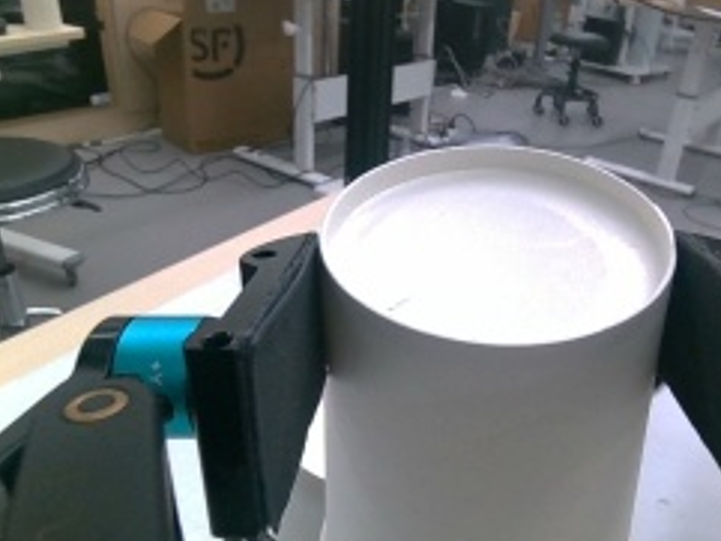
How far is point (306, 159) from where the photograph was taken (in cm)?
245.5

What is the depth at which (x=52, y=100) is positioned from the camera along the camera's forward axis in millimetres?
2659

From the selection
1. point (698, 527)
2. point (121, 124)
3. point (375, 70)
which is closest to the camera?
point (698, 527)

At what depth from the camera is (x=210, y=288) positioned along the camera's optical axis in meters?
0.566

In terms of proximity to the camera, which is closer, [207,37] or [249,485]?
[249,485]

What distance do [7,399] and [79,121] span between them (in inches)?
98.75

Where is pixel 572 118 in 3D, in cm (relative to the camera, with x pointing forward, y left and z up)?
(341.2, -115.4, 82.8)

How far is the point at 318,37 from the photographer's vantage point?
7.721 ft

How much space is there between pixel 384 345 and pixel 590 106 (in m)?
3.702

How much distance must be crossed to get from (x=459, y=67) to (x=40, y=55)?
220.8 cm

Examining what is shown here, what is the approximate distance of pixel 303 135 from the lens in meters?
2.412

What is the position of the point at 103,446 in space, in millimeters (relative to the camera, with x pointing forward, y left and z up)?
(65, 24, -17)

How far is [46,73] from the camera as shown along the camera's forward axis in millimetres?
2621

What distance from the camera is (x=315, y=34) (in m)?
2.323

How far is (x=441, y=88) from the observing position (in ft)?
12.291

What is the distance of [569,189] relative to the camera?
0.111 m

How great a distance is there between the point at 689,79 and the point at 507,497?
9.278 ft

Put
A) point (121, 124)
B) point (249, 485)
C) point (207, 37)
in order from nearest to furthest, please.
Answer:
point (249, 485)
point (207, 37)
point (121, 124)

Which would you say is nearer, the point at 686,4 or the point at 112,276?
the point at 112,276

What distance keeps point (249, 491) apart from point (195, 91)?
2715mm

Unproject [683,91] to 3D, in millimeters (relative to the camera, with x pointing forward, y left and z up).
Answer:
(2501, -1313, 732)

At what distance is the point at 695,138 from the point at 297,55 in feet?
6.378

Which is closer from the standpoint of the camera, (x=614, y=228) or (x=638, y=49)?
(x=614, y=228)
